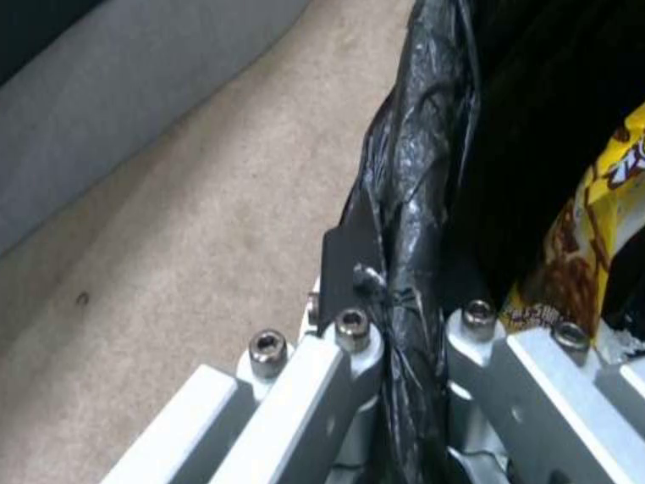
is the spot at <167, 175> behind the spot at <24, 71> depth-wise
Yes.
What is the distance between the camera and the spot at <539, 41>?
Approximately 6.7 in.
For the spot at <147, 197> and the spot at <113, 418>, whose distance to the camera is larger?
The spot at <147, 197>.
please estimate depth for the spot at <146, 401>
Approximately 17.5 in.
